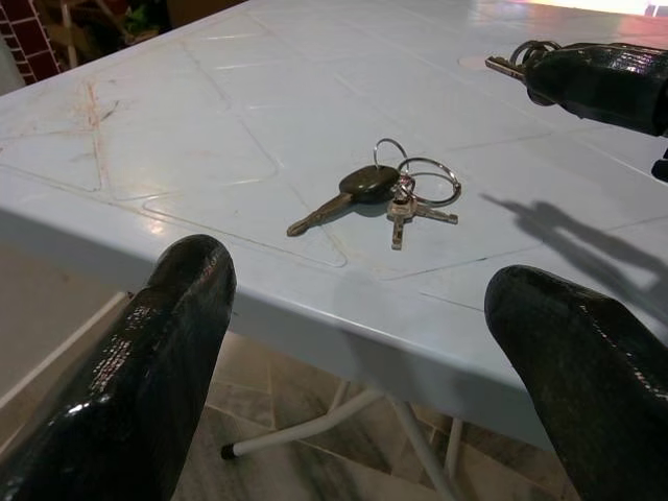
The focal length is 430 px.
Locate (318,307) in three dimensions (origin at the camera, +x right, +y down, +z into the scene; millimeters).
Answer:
(-9, 27, 197)

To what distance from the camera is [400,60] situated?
0.457 meters

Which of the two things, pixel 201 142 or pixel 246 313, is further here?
pixel 201 142

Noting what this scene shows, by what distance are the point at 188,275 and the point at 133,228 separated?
18.5 centimetres

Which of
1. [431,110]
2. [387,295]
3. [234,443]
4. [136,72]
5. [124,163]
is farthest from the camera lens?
[234,443]

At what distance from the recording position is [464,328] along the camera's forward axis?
0.613 feet

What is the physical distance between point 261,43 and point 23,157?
29.7cm

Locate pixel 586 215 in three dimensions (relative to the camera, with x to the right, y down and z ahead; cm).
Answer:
(14.7, -1.9, 25.1)

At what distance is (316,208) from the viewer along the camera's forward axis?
0.254 meters

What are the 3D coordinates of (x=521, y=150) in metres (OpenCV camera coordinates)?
(0.133, -0.071, 0.307)

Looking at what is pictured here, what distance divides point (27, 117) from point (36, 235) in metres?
0.166

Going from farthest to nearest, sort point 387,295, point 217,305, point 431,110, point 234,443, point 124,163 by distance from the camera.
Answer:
1. point 234,443
2. point 431,110
3. point 124,163
4. point 387,295
5. point 217,305

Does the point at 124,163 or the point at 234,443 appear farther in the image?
the point at 234,443

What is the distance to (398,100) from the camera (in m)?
0.374

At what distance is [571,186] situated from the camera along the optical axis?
0.274 meters

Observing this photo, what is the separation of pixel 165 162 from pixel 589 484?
29.5 cm

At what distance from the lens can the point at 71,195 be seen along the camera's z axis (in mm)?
265

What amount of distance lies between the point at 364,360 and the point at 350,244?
0.066 meters

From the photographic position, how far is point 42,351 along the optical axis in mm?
888

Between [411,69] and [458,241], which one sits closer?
[458,241]

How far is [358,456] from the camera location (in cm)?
84.5

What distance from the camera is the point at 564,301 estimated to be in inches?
3.03

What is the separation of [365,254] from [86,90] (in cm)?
33.5
